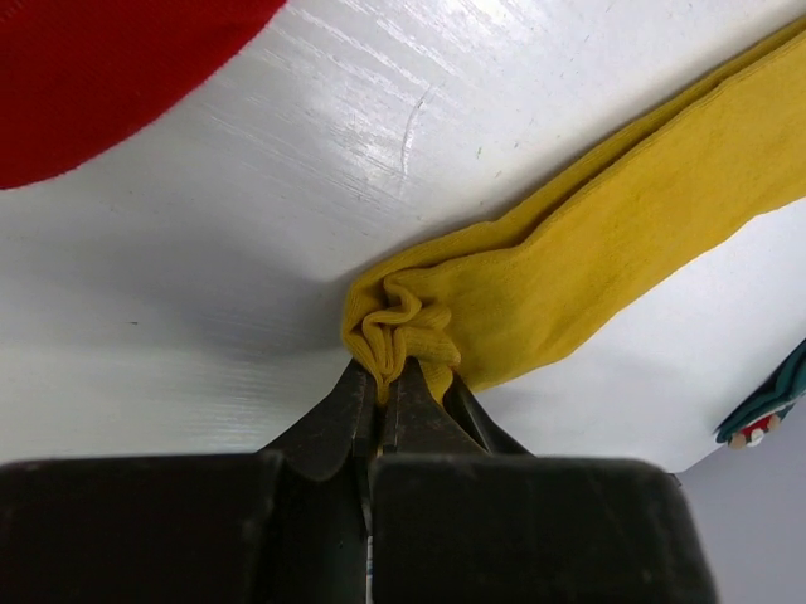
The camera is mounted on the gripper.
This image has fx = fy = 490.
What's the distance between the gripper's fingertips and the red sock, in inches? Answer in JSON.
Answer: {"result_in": 4.1}
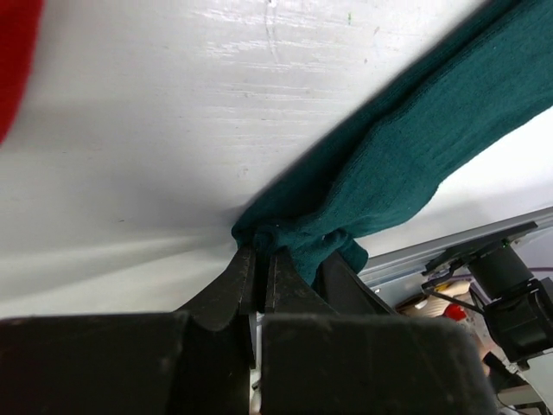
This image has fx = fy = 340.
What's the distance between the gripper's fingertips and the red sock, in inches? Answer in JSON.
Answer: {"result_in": 4.5}
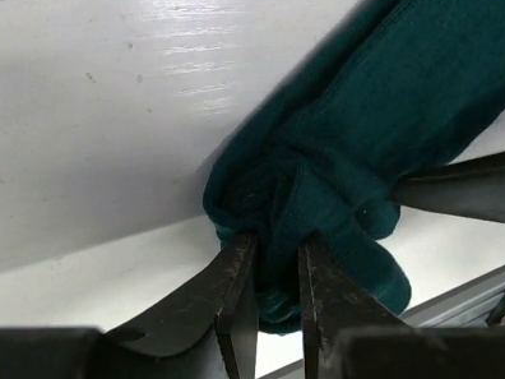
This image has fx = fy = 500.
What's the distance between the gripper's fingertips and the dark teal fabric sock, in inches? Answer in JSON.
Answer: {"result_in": 3.5}
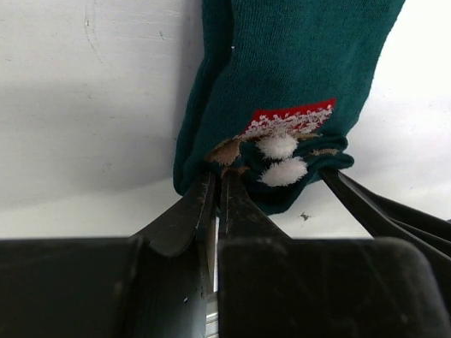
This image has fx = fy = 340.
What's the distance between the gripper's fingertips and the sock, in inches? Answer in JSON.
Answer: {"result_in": 3.1}
